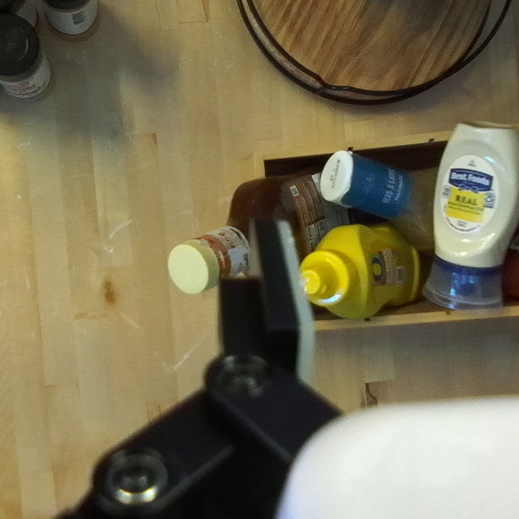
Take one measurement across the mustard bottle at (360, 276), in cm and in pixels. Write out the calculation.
Physical span ≈ 7.1 cm
Opposite edges: (348, 225), (371, 316)
Apparent span = √((371 - 348)² + (316 - 225)²) = 94 px
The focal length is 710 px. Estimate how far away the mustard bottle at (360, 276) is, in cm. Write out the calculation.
Distance from the camera = focal length × physical span / apparent span = 710 × 7.1 / 94 = 53.6 cm
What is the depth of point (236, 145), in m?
0.630
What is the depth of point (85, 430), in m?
0.617
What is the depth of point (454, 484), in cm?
8.0
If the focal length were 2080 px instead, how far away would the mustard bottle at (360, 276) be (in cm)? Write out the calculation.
Distance from the camera = focal length × physical span / apparent span = 2080 × 7.1 / 94 = 157.1 cm
